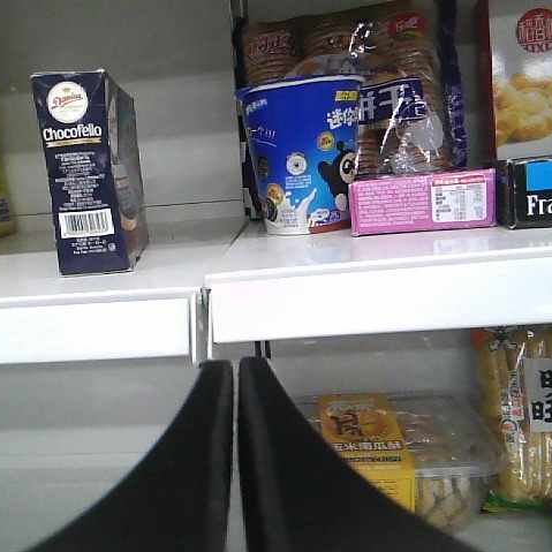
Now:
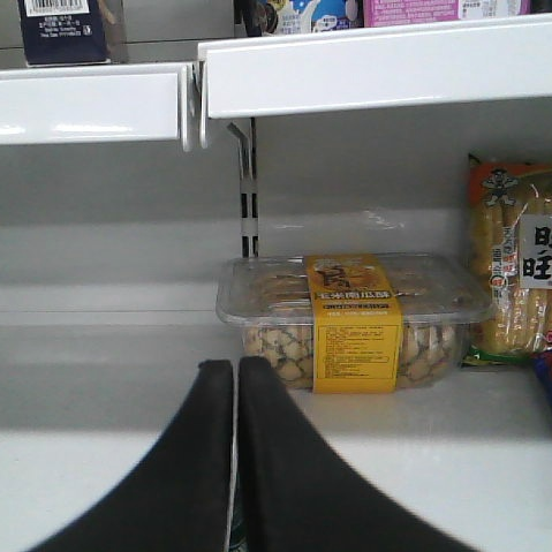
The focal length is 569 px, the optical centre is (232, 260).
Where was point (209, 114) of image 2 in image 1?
[215, 340]
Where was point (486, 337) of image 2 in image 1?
[503, 482]
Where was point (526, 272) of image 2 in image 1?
[535, 415]
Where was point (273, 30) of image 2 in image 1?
[274, 219]
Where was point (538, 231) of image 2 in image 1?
[543, 374]
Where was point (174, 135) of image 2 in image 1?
[185, 352]
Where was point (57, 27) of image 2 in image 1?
[86, 245]
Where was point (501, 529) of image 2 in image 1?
out of view
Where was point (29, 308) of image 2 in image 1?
[52, 450]
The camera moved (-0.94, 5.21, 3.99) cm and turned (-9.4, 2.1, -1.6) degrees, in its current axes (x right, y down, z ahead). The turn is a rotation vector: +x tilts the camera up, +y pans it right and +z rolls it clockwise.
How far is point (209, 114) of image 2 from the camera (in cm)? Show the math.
Match in image 1: (215, 340)
Lens distortion: small
With the camera's turn undone = (215, 340) rotated by (9.4, -2.1, 1.6) degrees = (193, 245)
Parallax in y = 245 - 114 = 131 px
Pixels from centre = 245 - 260 = -15 px
Depth = (focal length * move down - pixels from centre * move ahead) / parallax = (569 * 5.21 - (-15) * 3.99) / 131 = (2964.49 - (-59.85)) / 131 = 3024.34 / 131 = 23.1 cm
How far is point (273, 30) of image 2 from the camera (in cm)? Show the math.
Match in image 1: (274, 219)
Lens distortion: small
With the camera's turn undone = (274, 219) rotated by (9.4, -2.1, 1.6) degrees = (256, 124)
Parallax in y = 124 - 30 = 94 px
Pixels from centre = 124 - 260 = -136 px
Depth = (focal length * move down - pixels from centre * move ahead) / parallax = (569 * 5.21 - (-136) * 3.99) / 94 = (2964.49 - (-542.64)) / 94 = 3507.13 / 94 = 37.3 cm
